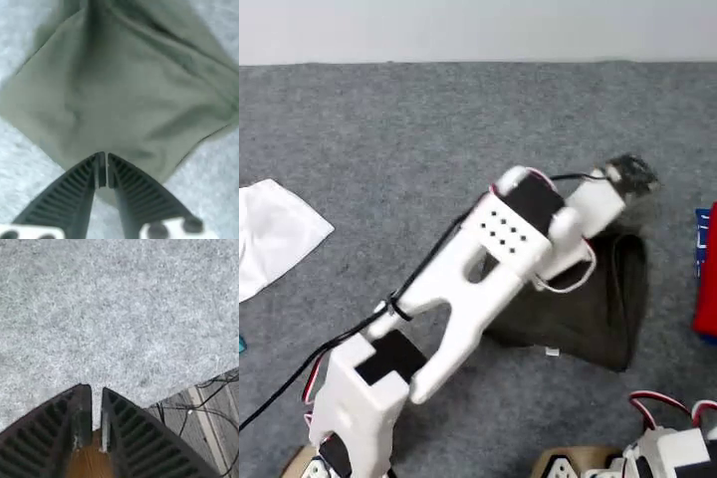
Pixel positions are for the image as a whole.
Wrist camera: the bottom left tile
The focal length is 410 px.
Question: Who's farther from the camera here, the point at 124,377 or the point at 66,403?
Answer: point at 124,377

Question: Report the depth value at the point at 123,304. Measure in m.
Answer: 0.250

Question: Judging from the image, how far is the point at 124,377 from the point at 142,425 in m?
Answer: 0.159

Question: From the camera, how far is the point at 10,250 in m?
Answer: 0.224

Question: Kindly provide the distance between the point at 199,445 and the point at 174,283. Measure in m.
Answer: 1.030

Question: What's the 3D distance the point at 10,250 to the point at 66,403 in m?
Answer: 0.134

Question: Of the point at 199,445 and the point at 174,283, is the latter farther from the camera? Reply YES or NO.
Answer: NO

